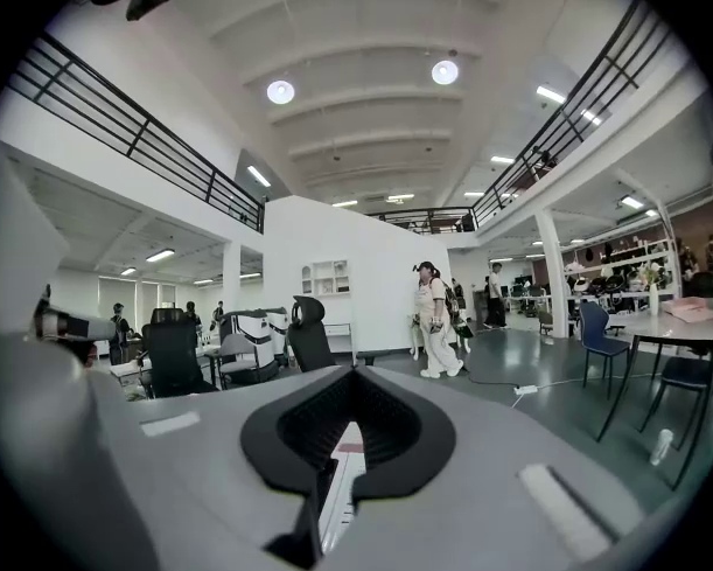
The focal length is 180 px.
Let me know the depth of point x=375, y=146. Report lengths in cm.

540.6 centimetres

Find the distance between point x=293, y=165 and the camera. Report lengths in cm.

594.6 centimetres

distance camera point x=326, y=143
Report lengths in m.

5.100 metres

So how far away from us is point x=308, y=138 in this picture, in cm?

487.5 centimetres

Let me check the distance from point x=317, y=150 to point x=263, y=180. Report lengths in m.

2.277 metres

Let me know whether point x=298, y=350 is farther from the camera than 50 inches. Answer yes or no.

no

